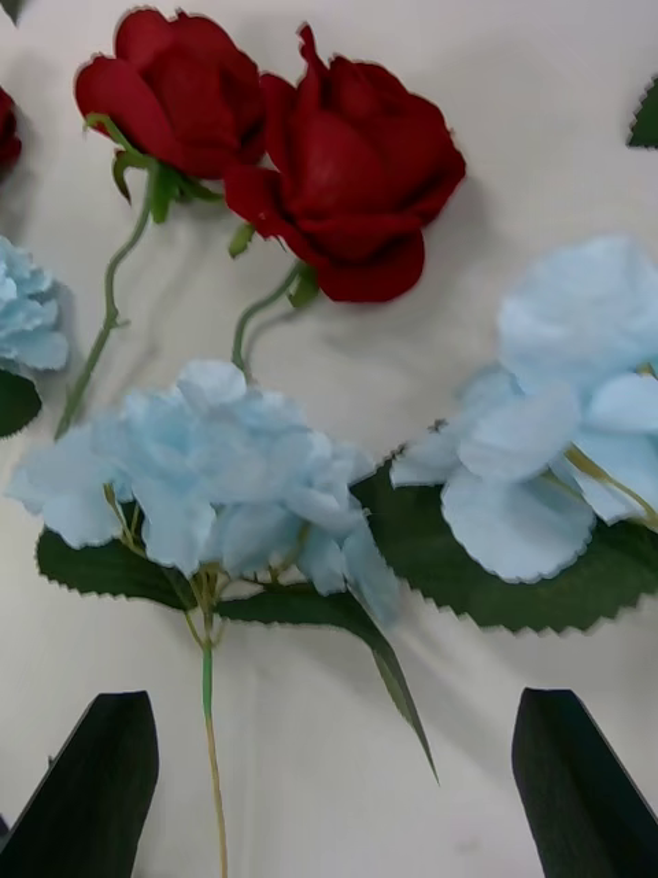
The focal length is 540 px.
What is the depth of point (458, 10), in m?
0.224
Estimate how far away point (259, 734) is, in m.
0.266
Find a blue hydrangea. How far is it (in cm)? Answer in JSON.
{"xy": [528, 495], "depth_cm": 14.9}
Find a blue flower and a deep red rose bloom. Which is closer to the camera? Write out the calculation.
Blue flower: at (28, 306), depth ~ 32.4 cm
Deep red rose bloom: at (191, 96), depth ~ 23.3 cm
Compare the depths: 23.3 < 32.4
Closer: deep red rose bloom
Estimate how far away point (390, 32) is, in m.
0.240
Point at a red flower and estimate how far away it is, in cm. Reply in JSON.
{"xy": [355, 179], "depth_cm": 18.7}
